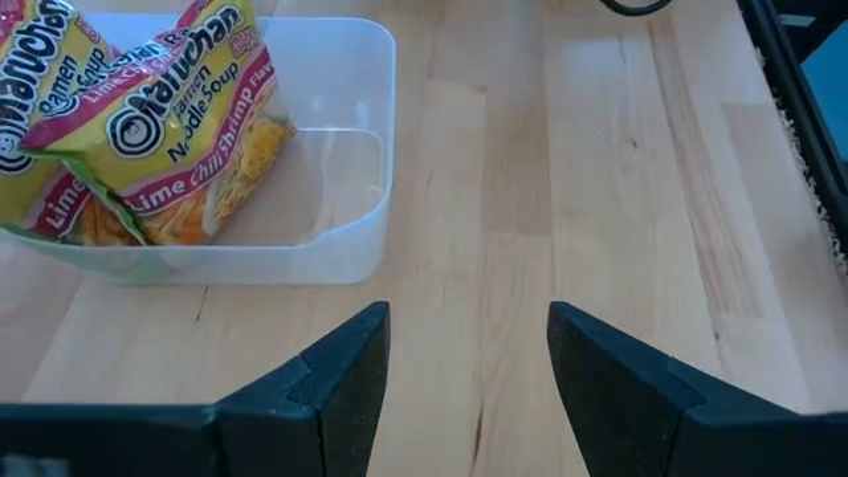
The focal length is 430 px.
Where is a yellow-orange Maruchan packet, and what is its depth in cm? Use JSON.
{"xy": [168, 134], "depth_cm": 19.1}
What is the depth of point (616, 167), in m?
0.31
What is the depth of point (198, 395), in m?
0.23
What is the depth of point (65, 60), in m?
0.20
